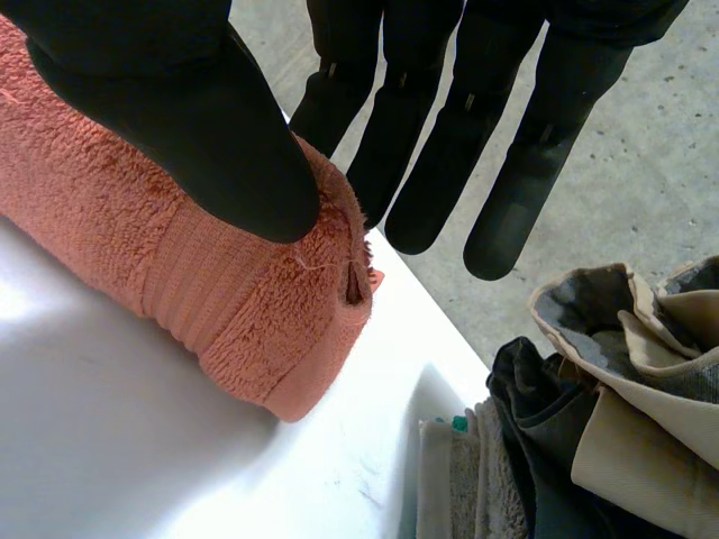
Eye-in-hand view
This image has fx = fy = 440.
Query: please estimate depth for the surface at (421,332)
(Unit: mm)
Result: Approximately 479 mm
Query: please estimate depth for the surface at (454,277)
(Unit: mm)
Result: Approximately 597 mm
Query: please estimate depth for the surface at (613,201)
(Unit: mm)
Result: Approximately 523 mm
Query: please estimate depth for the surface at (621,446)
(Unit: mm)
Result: Approximately 149 mm
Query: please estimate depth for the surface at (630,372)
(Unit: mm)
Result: Approximately 170 mm
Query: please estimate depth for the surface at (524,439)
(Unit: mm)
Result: Approximately 192 mm
